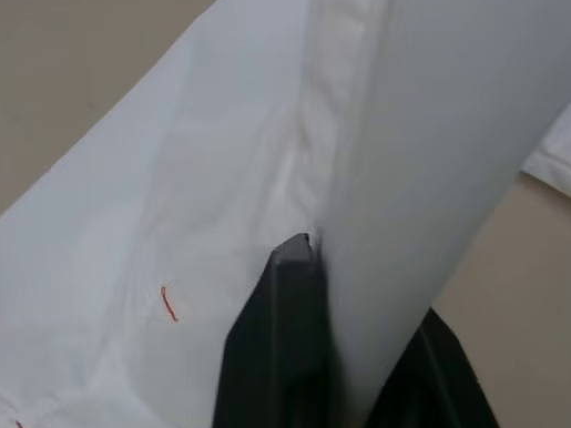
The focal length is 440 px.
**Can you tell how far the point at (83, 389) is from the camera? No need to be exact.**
6in

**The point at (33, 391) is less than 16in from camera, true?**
yes

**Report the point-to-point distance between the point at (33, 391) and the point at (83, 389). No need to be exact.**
1in

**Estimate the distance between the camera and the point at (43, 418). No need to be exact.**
6in

